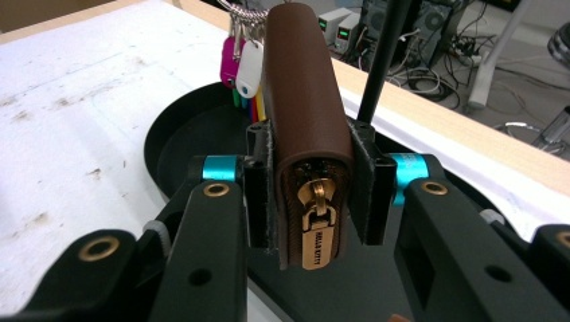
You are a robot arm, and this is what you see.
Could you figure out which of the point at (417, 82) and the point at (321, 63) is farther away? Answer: the point at (417, 82)
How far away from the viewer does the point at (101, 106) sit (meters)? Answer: 0.305 m
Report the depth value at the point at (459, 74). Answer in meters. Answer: 1.483 m
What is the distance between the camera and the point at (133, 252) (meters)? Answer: 0.056 m
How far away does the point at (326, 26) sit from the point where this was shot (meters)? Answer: 1.562 m
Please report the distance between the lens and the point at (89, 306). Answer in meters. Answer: 0.044 m
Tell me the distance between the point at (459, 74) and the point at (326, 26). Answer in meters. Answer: 0.730 m
